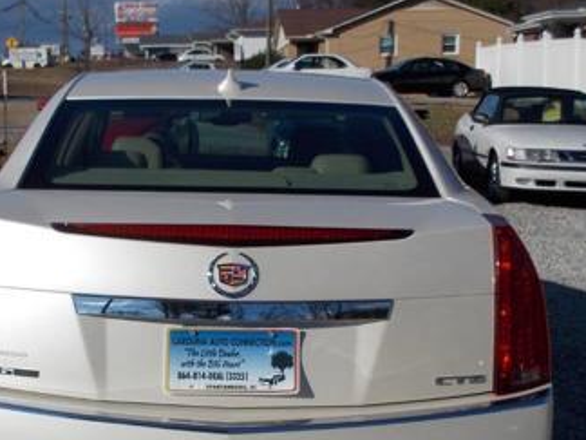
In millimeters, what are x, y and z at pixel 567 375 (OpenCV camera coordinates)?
(1505, 858, 5923)

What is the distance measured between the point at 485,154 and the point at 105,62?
67959mm

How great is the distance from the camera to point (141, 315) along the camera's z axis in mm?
2819

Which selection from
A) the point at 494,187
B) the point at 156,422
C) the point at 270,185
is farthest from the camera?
the point at 494,187

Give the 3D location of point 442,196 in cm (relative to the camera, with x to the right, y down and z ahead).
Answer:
(48, -7, 350)

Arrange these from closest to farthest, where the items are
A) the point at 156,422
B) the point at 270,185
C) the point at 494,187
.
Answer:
the point at 156,422
the point at 270,185
the point at 494,187

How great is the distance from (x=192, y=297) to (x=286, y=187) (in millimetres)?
802

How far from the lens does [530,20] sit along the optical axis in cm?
4860

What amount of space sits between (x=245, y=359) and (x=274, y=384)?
105mm

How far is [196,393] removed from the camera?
2.85 metres

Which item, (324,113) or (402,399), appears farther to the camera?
(324,113)

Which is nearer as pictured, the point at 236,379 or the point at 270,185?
the point at 236,379

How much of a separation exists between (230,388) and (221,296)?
0.84ft

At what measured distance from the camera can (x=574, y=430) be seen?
16.7 ft

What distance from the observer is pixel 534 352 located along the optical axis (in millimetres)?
3079

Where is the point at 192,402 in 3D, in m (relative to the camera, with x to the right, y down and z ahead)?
(-0.27, 0.49, 2.85)

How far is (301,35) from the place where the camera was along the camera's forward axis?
68.1 metres

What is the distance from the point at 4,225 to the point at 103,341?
445 mm

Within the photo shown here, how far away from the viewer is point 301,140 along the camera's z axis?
4.15m

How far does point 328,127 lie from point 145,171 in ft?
2.73

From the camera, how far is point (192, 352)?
2.85 m

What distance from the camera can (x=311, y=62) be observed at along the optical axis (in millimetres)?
38882
